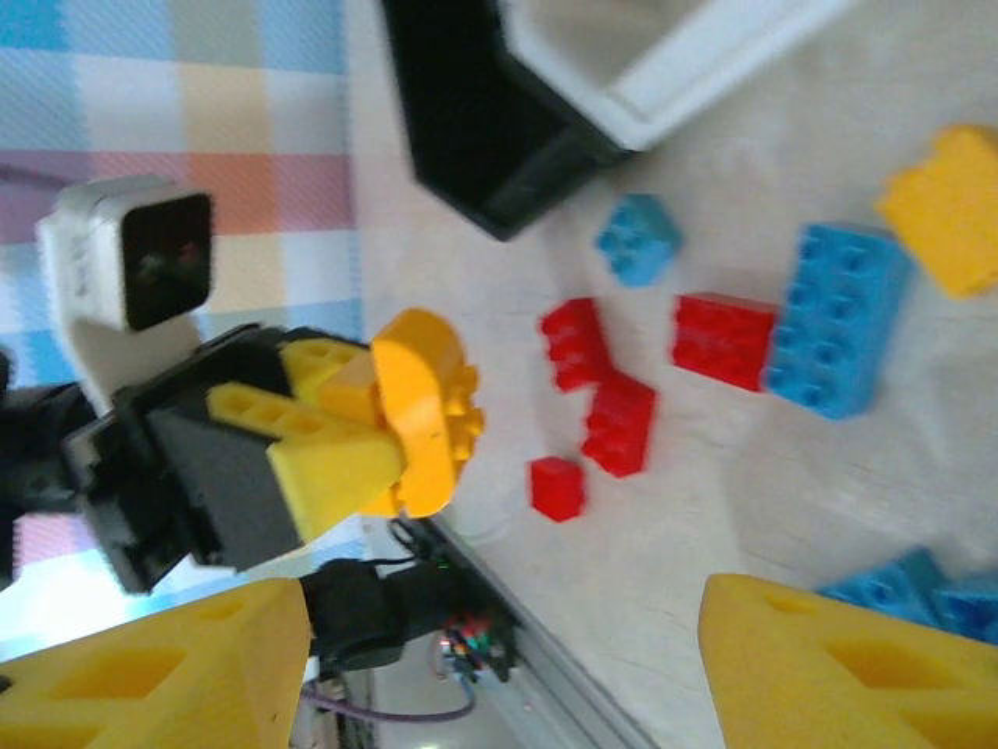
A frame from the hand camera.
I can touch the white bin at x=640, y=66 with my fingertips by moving 2.1 inches to the right, 3.0 inches up and 7.6 inches forward.
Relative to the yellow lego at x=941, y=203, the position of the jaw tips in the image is lower.
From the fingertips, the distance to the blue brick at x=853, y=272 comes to 6.7 inches.
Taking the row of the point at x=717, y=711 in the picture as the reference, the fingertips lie above it.
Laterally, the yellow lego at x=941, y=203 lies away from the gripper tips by 5.1 inches to the right.
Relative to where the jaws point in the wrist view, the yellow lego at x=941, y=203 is 1.6 inches up.
